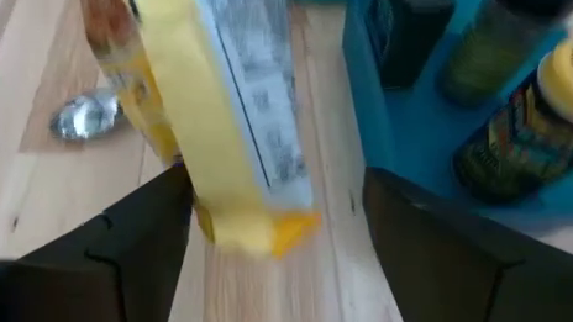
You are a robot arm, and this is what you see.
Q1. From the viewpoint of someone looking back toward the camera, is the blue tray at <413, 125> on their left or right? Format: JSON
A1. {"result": "left"}

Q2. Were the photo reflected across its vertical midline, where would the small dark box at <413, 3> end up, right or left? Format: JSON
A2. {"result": "left"}

